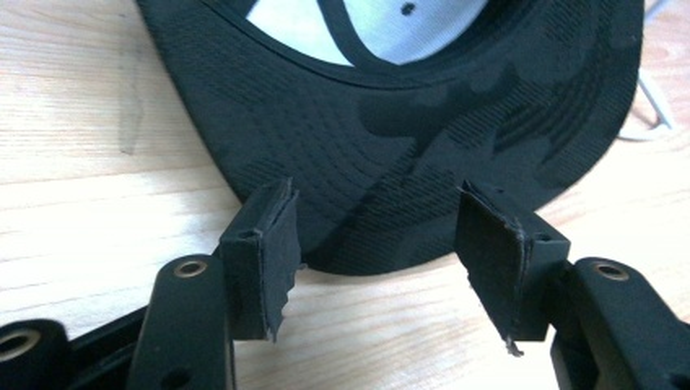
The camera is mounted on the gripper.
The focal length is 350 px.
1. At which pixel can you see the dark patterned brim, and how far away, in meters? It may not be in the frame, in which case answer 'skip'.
column 423, row 114, 0.143 meters
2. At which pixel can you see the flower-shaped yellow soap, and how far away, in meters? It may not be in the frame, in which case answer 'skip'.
skip
